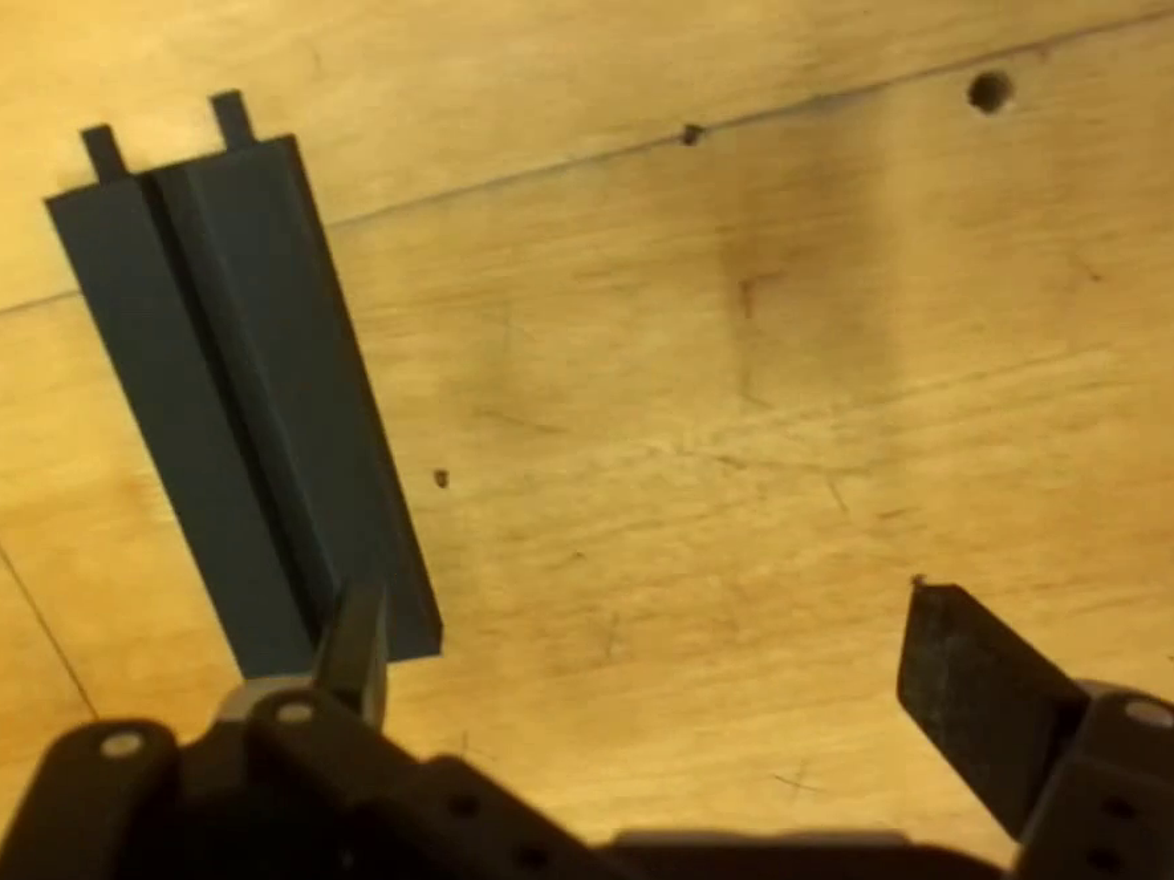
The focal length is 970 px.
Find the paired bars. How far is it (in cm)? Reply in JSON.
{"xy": [300, 397], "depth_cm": 26.4}
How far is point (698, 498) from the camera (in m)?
0.282
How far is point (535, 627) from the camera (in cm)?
30.6
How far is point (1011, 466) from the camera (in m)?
0.271
